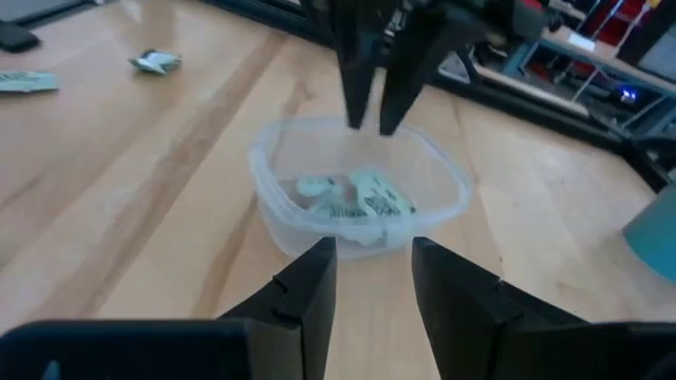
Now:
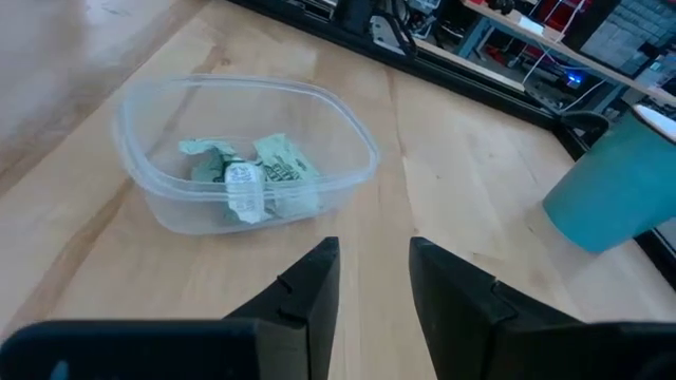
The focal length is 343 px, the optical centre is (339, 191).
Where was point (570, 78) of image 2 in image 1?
[624, 93]
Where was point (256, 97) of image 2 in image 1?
[339, 130]
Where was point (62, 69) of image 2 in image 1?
[183, 110]
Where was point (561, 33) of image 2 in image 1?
[615, 48]
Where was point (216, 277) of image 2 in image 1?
hidden
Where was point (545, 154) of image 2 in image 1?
[617, 180]
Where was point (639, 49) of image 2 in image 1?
out of view
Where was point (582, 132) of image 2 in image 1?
[656, 156]
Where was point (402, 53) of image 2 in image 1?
[467, 81]
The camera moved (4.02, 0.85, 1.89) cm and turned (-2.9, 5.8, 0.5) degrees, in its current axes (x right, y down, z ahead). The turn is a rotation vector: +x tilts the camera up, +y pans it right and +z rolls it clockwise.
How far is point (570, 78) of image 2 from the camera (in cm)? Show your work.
Match in image 1: (624, 93)
Lens distortion: small
Corrected for the turn = (624, 93) rotated by (2.9, -5.8, -0.5) degrees = (573, 80)
Shift in x = 573 − 570 = 3 px, too small to triangulate
Estimated depth ≈ 349.1 cm
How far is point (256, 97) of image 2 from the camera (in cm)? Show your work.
Match in image 1: (339, 130)
Lens distortion: small
Corrected for the turn = (339, 130) rotated by (2.9, -5.8, -0.5) degrees = (303, 112)
Shift in x = 303 − 256 = 47 px
Pixels from centre = 303 − 339 = -36 px
Depth = (focal length × move right − pixels from centre × move ahead) ÷ shift = (343 × 4.02 − (-36) × 1.89) ÷ 47 = (1378.86 − (-68.04)) ÷ 47 = 1446.9 ÷ 47 = 30.8 cm
